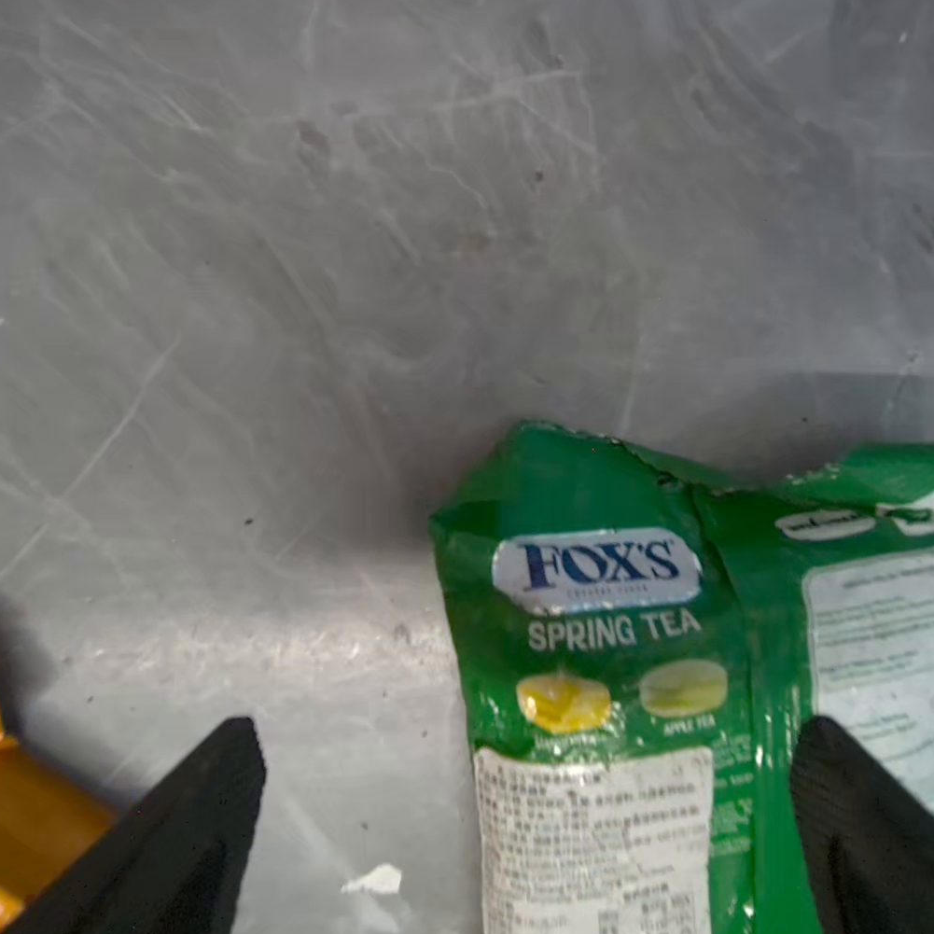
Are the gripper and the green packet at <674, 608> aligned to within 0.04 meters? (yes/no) yes
